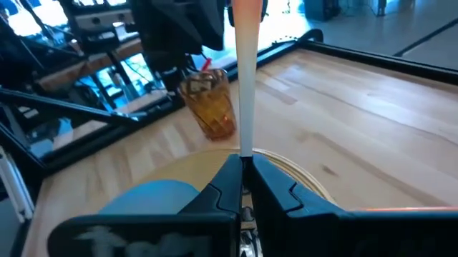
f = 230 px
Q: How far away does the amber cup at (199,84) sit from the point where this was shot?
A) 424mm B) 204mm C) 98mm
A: A) 424mm
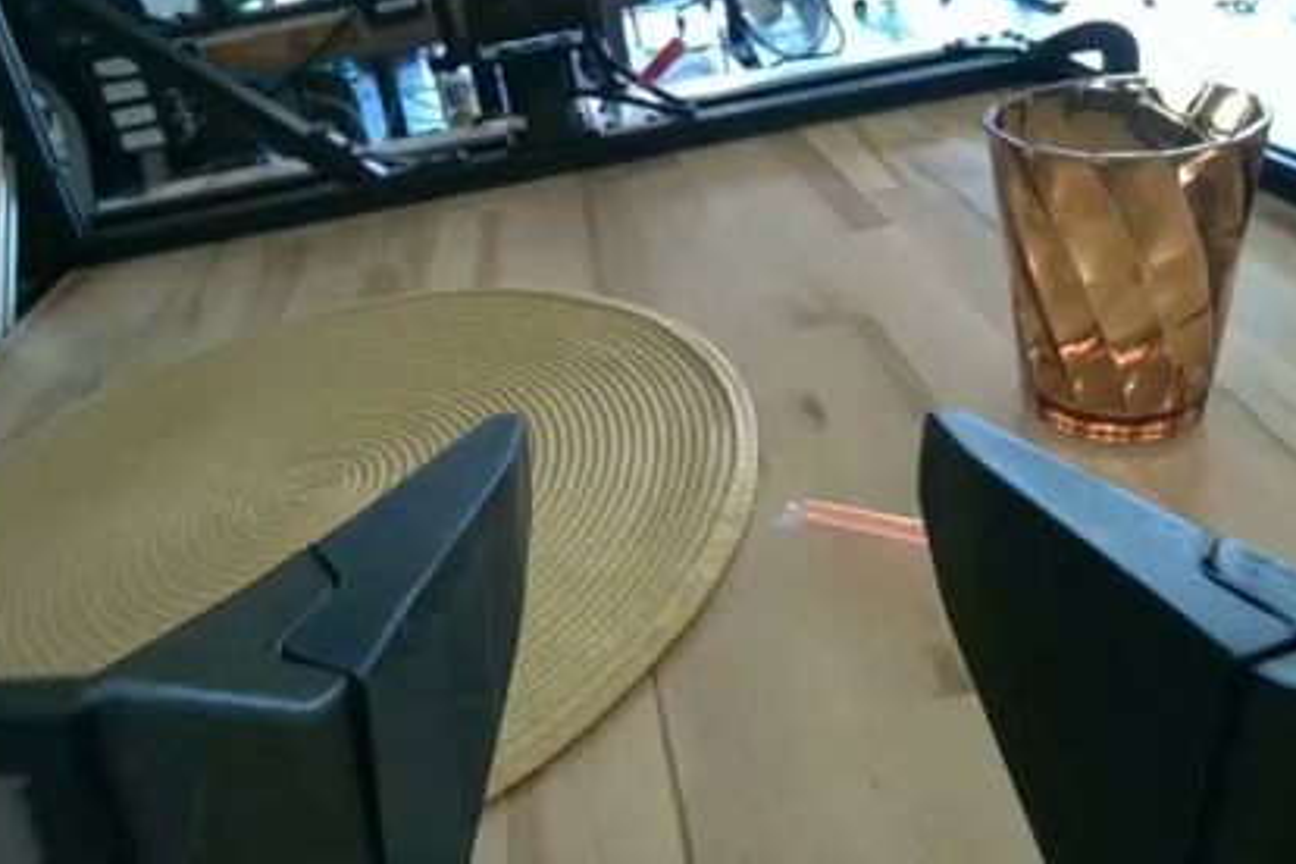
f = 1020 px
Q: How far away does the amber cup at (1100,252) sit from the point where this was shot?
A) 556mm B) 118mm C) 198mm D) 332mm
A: D) 332mm
